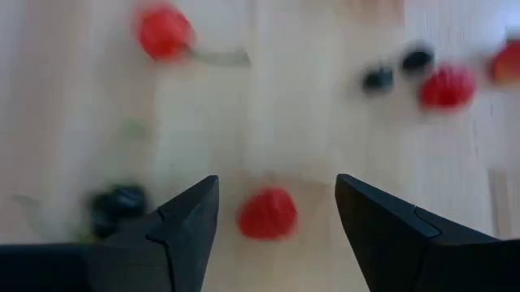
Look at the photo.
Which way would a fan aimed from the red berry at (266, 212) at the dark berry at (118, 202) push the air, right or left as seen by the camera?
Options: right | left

left

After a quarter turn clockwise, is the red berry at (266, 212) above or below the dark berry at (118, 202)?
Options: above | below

below

